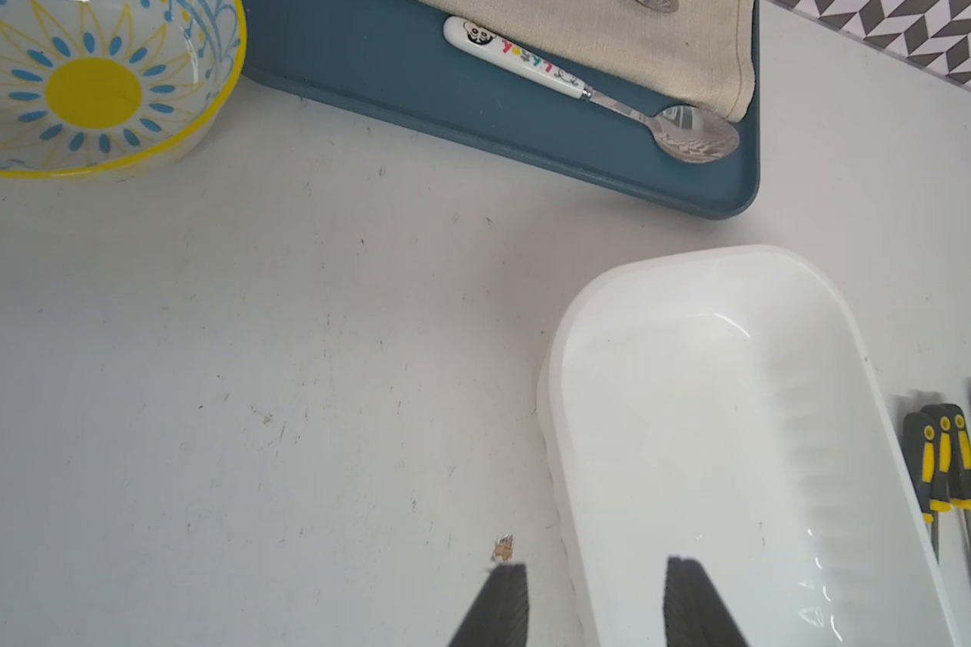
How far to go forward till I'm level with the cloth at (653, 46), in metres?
0.31m
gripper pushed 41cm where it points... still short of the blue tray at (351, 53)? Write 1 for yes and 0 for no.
0
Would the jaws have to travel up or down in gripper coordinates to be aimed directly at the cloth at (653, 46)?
Up
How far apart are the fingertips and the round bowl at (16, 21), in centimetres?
32cm
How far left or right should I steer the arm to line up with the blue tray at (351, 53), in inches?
Left: 5in
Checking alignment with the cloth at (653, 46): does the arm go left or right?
Right
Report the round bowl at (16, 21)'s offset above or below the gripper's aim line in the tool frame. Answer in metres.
Up: 0.08m
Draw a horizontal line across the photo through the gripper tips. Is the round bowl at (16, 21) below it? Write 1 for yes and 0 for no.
0
